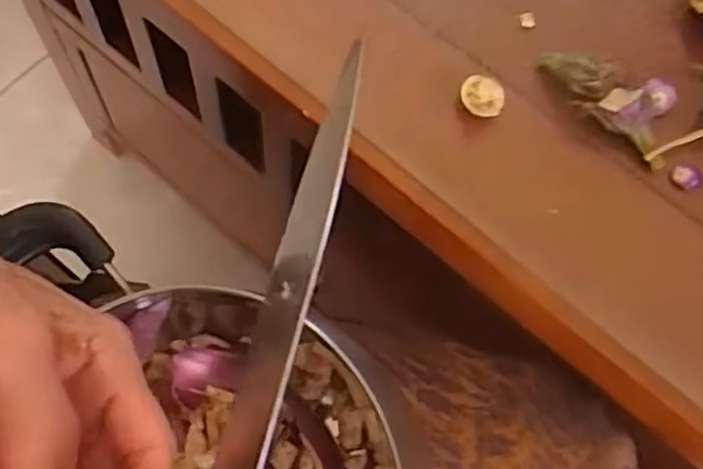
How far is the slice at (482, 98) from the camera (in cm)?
34.4
